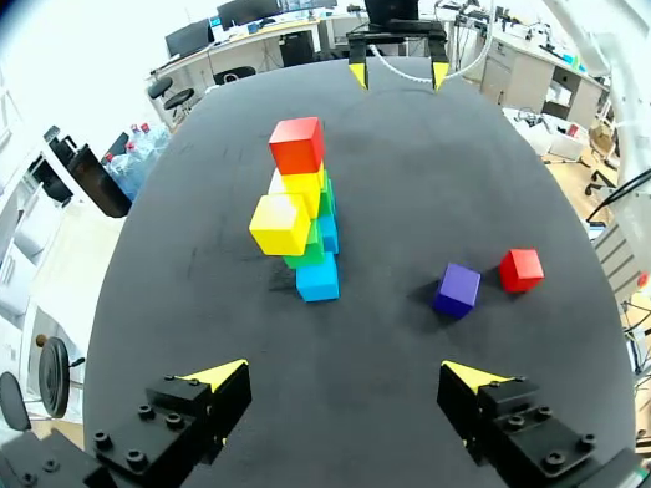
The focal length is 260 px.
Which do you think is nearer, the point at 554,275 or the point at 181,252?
the point at 554,275

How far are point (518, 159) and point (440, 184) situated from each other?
0.16 m

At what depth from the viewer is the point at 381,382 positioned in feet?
0.58

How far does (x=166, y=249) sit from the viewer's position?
29.3 cm

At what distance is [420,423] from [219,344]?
0.18 meters

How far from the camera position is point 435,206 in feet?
0.87

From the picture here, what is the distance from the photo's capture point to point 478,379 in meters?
0.07

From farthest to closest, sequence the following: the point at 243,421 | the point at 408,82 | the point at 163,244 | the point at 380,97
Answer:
the point at 408,82 > the point at 380,97 > the point at 163,244 > the point at 243,421

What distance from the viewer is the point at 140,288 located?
26.6 cm

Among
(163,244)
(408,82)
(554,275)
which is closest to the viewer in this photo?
(554,275)

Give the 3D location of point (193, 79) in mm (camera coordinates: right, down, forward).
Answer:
(-1678, -2111, 2515)

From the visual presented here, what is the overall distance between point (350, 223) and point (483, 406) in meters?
0.22

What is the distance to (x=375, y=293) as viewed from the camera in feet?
0.72

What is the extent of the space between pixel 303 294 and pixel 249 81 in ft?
2.17

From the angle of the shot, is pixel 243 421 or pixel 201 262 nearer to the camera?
pixel 243 421

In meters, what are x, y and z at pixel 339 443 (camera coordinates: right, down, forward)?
(0.008, 0.148, 0.154)

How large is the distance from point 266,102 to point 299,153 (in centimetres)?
40.6

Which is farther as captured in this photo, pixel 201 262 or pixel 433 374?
pixel 201 262

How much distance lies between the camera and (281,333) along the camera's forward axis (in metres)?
0.21

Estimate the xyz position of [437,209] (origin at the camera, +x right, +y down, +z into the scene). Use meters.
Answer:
(0.120, -0.039, 0.263)

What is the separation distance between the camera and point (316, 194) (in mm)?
189

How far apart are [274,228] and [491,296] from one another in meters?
0.19

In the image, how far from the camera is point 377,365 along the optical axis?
0.608ft
